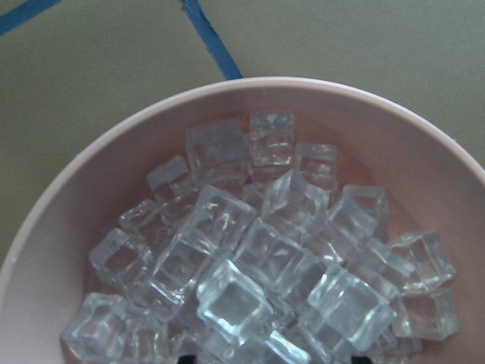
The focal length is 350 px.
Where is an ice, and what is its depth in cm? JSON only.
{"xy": [427, 315], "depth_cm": 16.6}
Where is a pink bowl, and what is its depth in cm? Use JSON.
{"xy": [391, 148], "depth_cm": 14.6}
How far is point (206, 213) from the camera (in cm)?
15.9
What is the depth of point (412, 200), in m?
0.167
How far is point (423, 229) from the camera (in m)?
0.172
